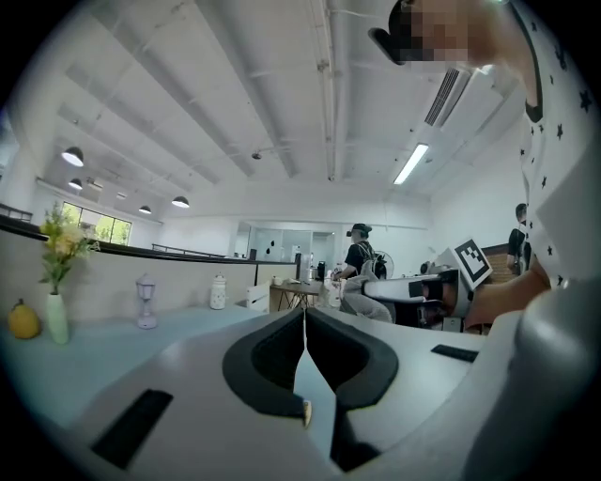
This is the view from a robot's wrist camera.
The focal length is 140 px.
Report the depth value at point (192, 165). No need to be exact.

Around 11 feet.

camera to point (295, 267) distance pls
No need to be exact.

I'd say 9 feet.

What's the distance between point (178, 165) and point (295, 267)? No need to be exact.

approx 15 feet

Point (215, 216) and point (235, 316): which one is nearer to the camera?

Should be point (235, 316).

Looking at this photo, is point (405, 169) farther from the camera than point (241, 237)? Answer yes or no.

no

